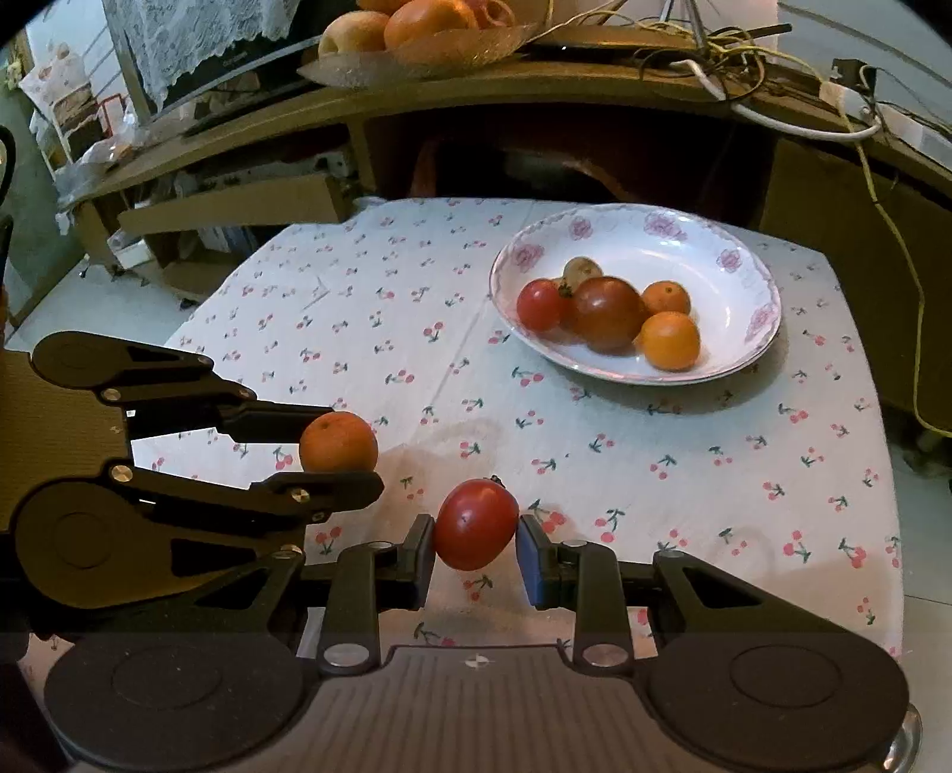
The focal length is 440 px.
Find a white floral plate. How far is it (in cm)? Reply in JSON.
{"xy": [722, 288], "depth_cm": 25.7}
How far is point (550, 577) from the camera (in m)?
0.09
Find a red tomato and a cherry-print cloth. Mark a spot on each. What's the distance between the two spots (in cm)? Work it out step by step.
Red tomato: at (475, 524), depth ~ 13.3 cm
Cherry-print cloth: at (685, 476), depth ~ 19.7 cm
Gap across the image ~ 10.1 cm
Depth gap = 19.7 - 13.3 = 6.4 cm
Total distance = sqrt(gap across the image**2 + depth gap**2) = sqrt(10.1**2 + 6.4**2) = 12.0 cm
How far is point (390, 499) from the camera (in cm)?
21.9
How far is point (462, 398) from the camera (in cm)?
25.3
